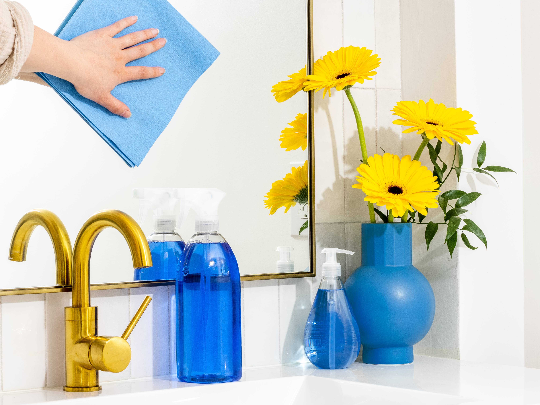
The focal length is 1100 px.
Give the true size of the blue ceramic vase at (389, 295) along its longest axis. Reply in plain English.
0.21 metres or so.
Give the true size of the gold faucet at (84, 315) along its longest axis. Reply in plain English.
0.24 metres or so.
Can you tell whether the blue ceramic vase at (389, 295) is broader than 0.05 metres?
Yes
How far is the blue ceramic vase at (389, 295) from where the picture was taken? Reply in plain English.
Approximately 1.61 metres.
